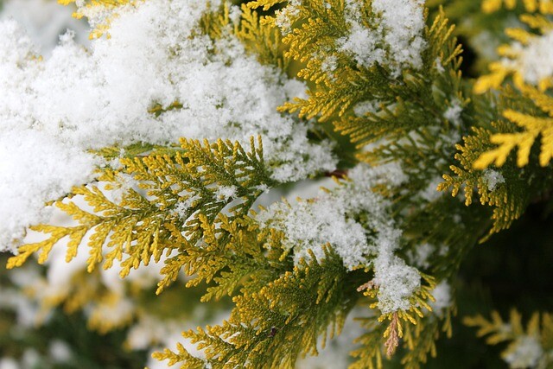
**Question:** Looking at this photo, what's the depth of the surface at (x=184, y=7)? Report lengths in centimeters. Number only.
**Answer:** 22.9

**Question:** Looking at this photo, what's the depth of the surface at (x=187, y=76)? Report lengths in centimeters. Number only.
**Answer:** 22.8

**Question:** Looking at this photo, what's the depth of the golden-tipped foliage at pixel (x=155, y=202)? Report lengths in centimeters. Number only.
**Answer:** 20.8

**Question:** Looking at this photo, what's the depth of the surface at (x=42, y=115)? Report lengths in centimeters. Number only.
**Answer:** 21.5

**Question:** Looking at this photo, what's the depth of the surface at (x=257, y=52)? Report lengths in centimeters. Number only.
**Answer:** 24.0

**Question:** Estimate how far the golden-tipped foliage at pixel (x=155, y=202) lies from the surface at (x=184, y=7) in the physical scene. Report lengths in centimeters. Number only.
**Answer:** 6.5

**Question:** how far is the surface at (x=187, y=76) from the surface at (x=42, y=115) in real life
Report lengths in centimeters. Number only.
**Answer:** 4.6

